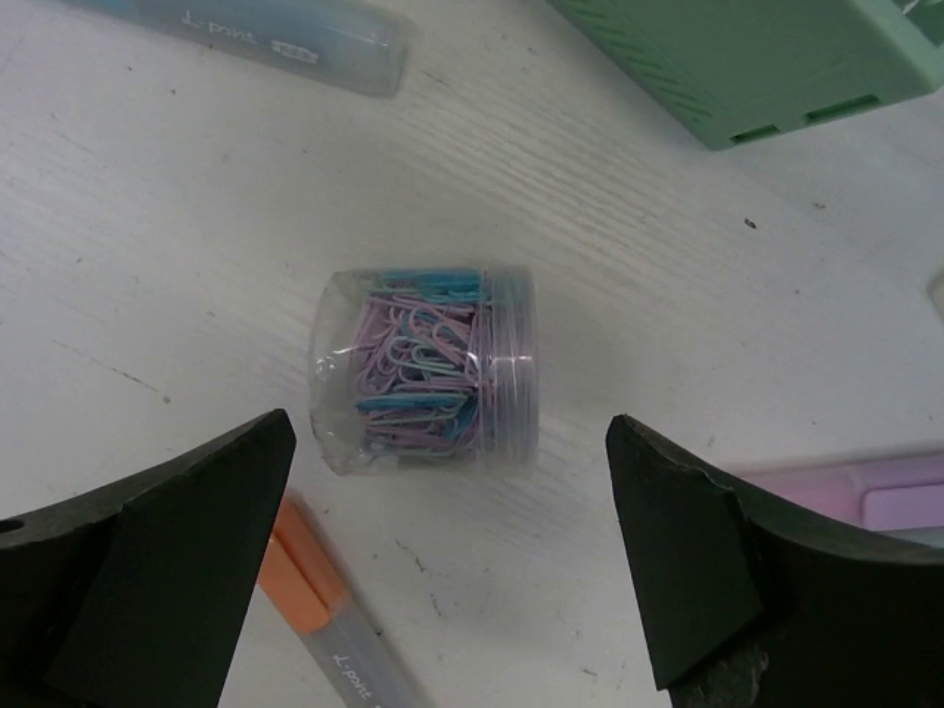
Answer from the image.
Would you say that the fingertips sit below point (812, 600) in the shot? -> No.
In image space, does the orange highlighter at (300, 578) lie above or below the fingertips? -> In the shot, the orange highlighter at (300, 578) is below the fingertips.
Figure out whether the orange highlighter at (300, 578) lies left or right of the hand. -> Left, judging by the image.
